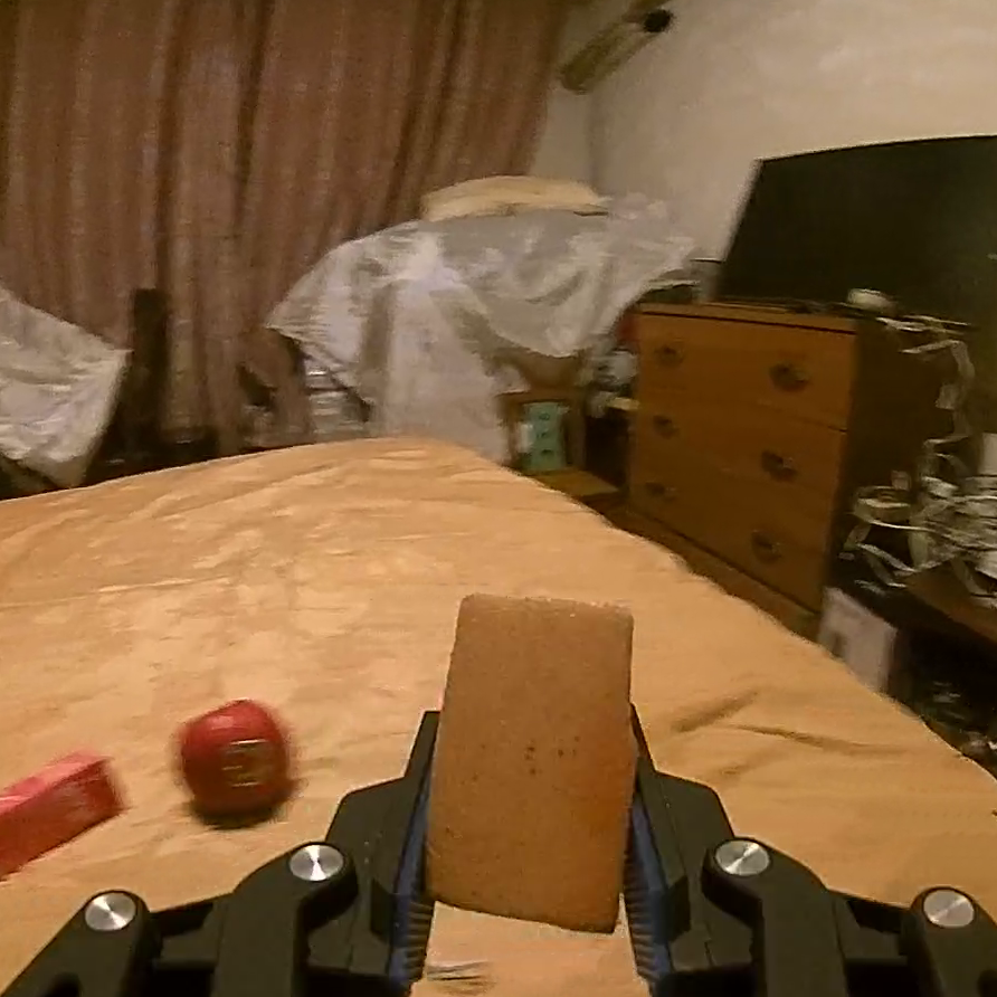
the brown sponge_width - 2.8 centimeters
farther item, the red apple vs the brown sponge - the red apple
